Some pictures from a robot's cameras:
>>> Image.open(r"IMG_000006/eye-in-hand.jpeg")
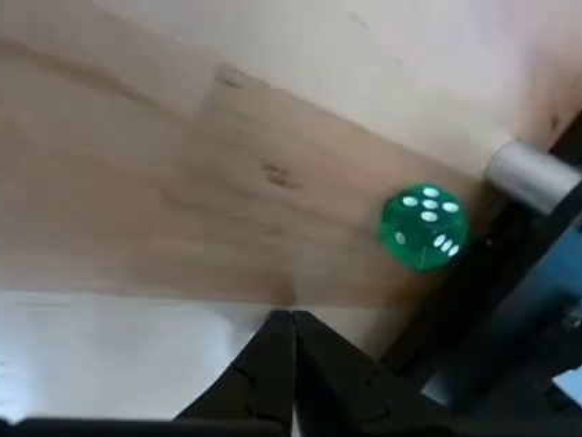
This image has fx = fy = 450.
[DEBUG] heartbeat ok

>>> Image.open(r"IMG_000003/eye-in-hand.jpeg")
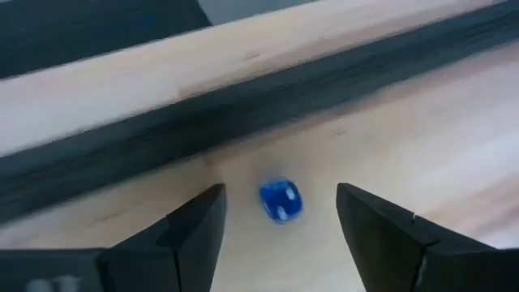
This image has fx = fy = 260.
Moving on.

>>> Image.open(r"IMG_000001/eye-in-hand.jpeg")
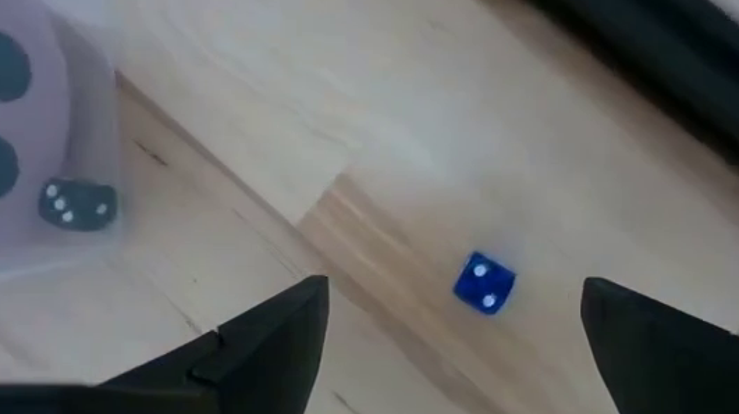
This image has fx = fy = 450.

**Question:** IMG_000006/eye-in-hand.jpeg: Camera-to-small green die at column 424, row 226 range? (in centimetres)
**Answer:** The camera is 10.1cm from the small green die at column 424, row 226.

